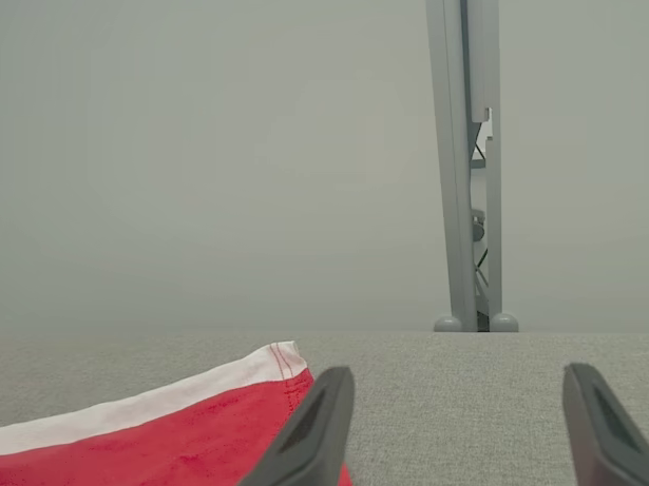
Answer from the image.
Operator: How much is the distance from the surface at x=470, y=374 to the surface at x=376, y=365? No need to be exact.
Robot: 3 in
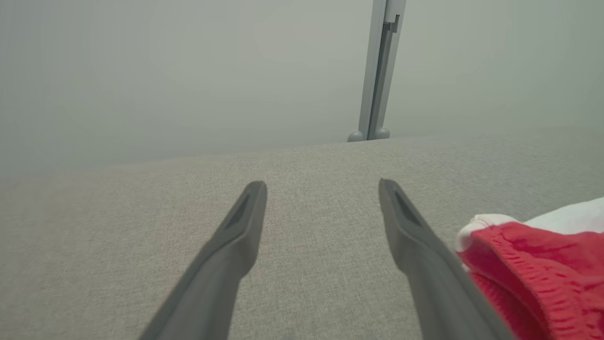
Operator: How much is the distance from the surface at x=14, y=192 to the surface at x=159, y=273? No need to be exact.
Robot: 9 in
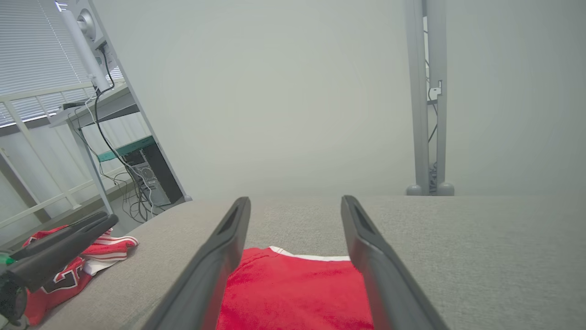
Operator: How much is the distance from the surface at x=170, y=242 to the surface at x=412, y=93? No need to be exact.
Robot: 24 in
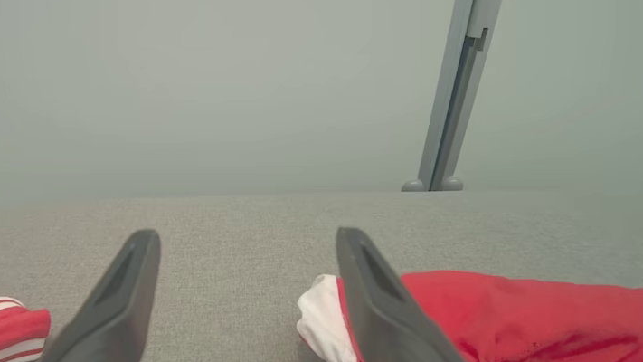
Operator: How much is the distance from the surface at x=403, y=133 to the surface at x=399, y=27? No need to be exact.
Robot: 7 in
